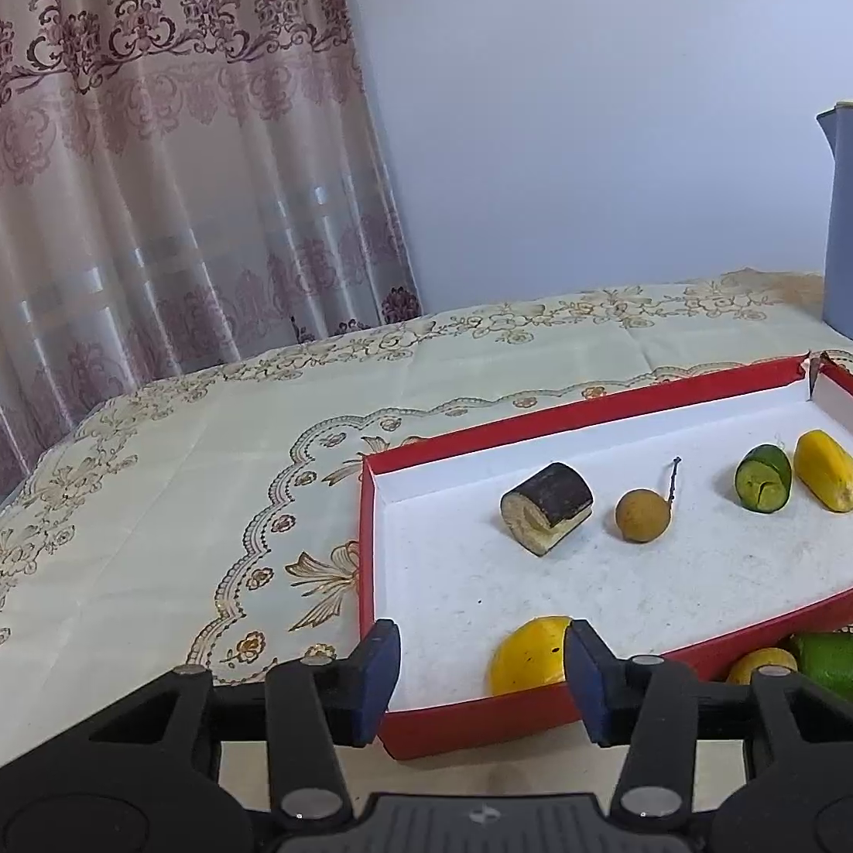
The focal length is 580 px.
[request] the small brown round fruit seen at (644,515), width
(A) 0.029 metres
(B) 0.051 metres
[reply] A
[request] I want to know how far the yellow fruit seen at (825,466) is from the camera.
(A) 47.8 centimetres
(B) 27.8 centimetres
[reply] B
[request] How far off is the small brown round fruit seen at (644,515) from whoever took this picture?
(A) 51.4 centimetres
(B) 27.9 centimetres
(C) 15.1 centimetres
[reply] B
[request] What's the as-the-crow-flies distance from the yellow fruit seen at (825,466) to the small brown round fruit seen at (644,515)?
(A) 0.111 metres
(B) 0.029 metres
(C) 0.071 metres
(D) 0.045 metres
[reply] A
